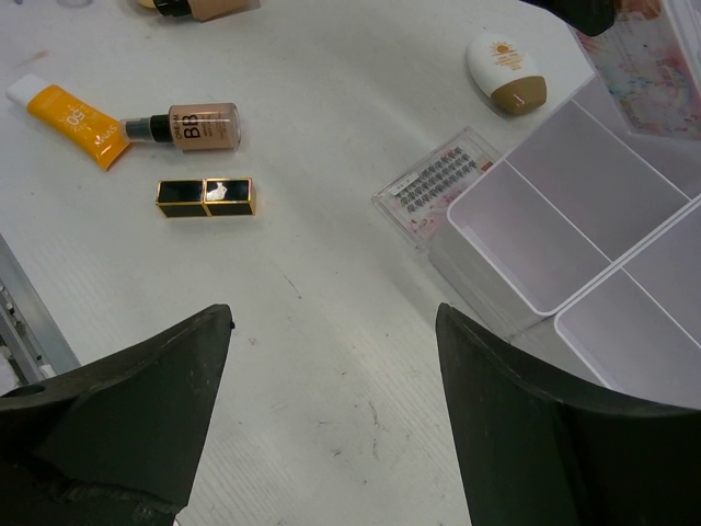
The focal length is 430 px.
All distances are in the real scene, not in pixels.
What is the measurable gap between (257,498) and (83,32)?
462 millimetres

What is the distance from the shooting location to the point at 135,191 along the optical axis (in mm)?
362

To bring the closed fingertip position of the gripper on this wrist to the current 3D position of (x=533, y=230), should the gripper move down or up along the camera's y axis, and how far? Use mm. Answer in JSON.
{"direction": "up", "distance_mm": 43}

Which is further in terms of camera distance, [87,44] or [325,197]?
[87,44]

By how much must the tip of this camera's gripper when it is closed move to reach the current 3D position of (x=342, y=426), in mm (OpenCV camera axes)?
(0, 94, 152)

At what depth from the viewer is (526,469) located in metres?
0.08

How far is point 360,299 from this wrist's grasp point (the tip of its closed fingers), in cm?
18.6

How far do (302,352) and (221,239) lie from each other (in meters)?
0.11

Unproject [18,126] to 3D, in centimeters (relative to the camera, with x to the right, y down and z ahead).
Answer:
(-29.9, -12.8, 38.1)

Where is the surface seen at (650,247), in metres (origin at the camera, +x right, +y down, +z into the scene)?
(0.183, -0.014, 0.260)

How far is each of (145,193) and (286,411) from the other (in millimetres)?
217

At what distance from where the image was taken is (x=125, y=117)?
389 millimetres

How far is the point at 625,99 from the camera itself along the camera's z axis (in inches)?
9.74

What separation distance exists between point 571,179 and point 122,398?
0.30 metres

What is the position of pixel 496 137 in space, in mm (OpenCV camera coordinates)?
(135, -122, 396)

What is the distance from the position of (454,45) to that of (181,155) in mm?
292

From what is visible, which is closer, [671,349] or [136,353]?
[136,353]

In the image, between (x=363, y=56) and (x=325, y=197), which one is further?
(x=363, y=56)

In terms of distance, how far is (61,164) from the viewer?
0.37m

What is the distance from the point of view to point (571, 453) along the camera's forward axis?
0.06 meters

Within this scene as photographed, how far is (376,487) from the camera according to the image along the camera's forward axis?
0.29 m

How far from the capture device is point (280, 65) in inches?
16.47

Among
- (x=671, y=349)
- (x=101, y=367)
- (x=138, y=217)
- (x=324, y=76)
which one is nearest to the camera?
(x=101, y=367)

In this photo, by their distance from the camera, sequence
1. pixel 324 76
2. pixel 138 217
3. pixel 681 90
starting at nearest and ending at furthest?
1. pixel 681 90
2. pixel 138 217
3. pixel 324 76

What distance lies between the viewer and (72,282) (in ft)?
1.09

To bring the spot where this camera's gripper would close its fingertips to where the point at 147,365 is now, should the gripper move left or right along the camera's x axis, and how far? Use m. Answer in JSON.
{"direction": "left", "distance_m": 0.038}

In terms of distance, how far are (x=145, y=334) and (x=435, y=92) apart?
33.5 centimetres
